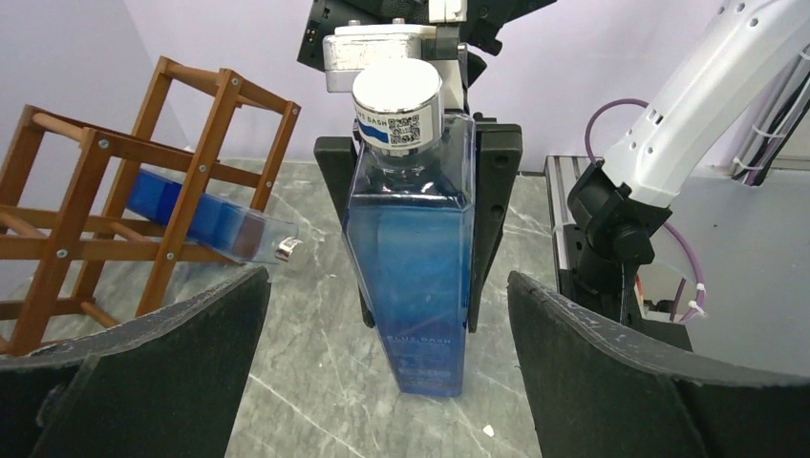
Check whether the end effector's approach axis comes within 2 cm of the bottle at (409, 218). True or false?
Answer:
True.
